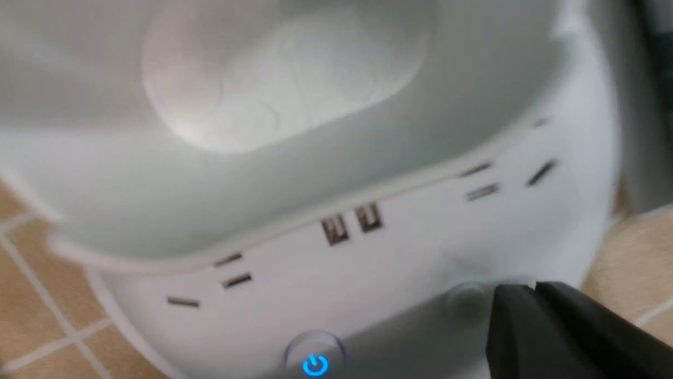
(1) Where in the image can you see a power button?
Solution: 315,366
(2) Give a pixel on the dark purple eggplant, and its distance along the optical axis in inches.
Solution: Dark purple eggplant not visible.
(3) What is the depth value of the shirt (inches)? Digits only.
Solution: Can't see any shirt.
